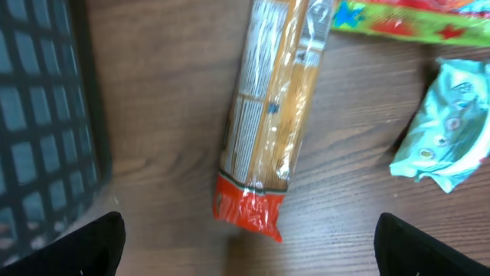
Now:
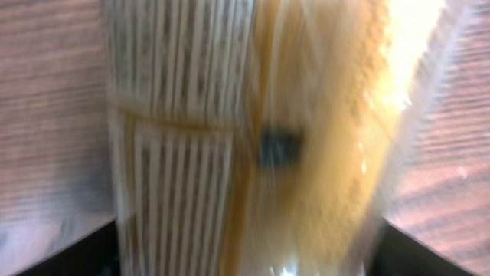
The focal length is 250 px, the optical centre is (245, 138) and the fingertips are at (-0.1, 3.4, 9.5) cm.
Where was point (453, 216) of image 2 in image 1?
[349, 154]
